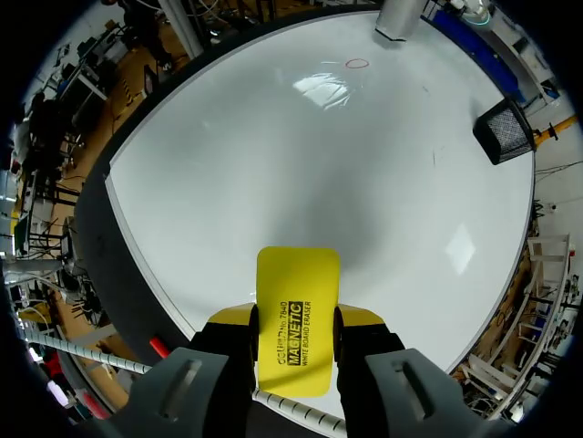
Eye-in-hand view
How far off is the yellow eraser near column 296, row 319 from whoever took this picture in cm? 9.5 cm.
How far off is the point at column 258, row 235 from whoever took this picture in cm? 17.2 cm.
How far off is the point at column 401, row 92 from whoever took this picture in cm? 18.4 cm.
How far off is the point at column 411, row 182 from whoever took this picture in cm? 17.4 cm.
